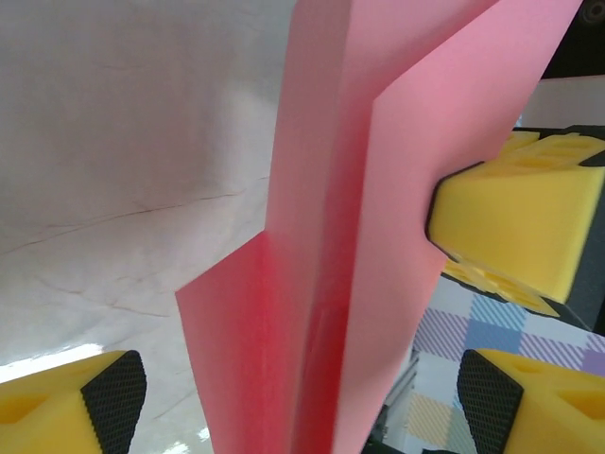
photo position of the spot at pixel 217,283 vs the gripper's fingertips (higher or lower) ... higher
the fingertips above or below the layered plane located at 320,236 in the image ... below
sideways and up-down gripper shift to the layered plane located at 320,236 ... 0 cm to the right; 4 cm up
